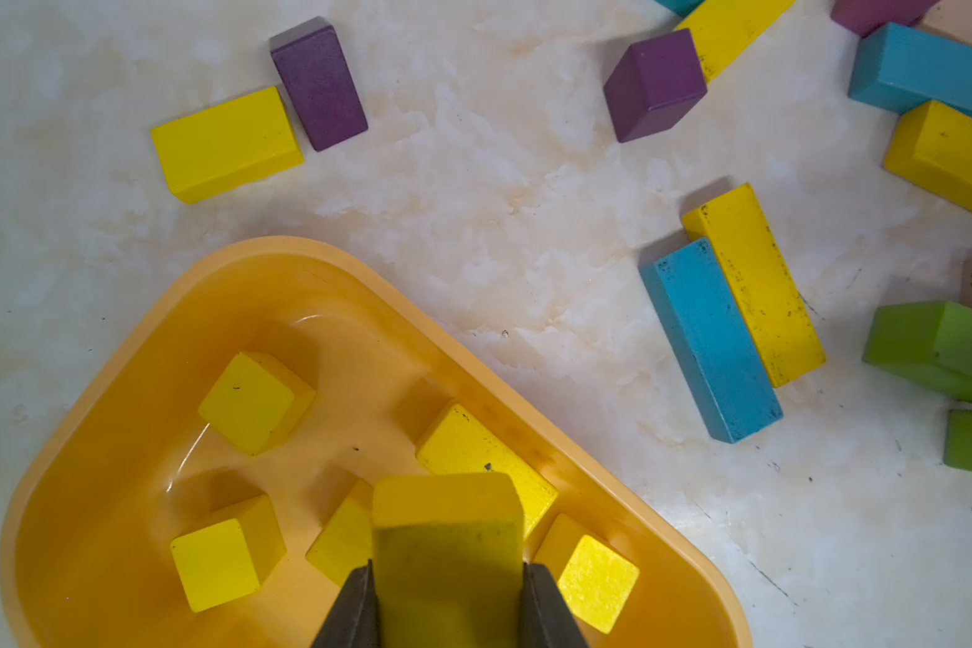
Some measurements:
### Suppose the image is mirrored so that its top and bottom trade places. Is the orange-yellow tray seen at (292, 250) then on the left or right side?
left

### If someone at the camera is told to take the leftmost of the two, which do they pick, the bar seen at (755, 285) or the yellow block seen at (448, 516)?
the yellow block

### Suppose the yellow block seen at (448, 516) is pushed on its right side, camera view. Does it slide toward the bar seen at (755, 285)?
no

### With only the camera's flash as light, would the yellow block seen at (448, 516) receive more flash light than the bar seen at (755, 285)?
yes

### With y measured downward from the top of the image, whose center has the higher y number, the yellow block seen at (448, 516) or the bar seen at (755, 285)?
the yellow block

